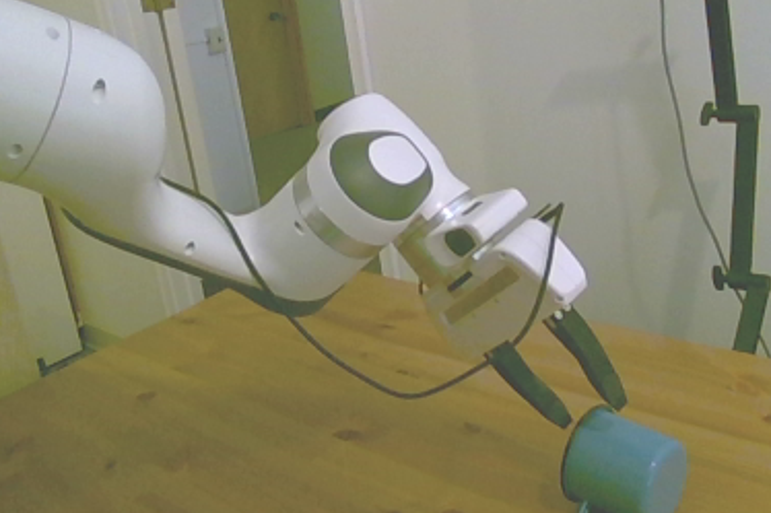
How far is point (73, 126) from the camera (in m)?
0.473
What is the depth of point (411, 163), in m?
0.663
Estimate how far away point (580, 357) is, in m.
0.672
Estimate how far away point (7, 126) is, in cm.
45.7
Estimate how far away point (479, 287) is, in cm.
71.9
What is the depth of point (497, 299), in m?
0.703
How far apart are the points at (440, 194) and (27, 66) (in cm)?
35.6
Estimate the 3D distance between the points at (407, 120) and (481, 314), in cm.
18.8
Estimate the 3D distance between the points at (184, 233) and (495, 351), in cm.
31.2
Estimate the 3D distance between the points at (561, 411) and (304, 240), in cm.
29.8
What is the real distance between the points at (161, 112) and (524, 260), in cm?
29.9
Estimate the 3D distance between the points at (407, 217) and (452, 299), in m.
0.144
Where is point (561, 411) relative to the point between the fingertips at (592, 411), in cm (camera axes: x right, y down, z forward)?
-2.1, 1.0, 3.4
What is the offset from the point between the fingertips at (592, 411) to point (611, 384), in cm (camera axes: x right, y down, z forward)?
0.7, -3.4, -3.9
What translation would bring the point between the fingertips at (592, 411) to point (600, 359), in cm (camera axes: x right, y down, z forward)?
-0.1, -5.4, -3.7
